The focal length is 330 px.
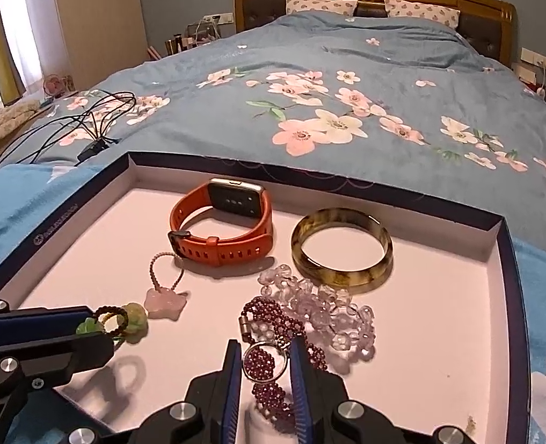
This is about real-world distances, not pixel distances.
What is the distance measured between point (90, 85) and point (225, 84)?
214.3 cm

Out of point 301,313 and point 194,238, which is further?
point 194,238

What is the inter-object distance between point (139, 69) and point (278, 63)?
67.0 centimetres

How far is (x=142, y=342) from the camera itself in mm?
154

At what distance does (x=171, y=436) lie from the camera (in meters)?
0.062

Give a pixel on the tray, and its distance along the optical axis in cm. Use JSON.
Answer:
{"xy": [422, 353], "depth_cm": 14.1}

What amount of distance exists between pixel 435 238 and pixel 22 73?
2.859 m

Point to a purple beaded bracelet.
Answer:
(262,361)

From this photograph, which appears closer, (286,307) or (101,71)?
(286,307)

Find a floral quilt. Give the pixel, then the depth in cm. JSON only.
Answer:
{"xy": [314, 84], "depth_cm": 66.8}

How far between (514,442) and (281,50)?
1053 mm

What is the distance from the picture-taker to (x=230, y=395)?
3.36 inches

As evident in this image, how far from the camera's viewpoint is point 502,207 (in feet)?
1.189

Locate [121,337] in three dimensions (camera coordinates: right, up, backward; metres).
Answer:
(-0.082, -0.060, -0.156)

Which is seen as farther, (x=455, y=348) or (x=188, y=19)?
(x=188, y=19)

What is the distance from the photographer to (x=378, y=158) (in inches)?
16.65

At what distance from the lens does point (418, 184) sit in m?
0.376

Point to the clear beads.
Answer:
[330,310]

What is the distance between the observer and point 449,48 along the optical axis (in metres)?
1.281

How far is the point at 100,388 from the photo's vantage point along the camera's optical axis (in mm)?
133

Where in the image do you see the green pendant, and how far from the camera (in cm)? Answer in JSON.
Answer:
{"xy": [136, 315], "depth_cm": 15.7}

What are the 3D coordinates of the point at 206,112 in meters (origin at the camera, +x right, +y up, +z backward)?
(-0.109, 0.187, -0.528)
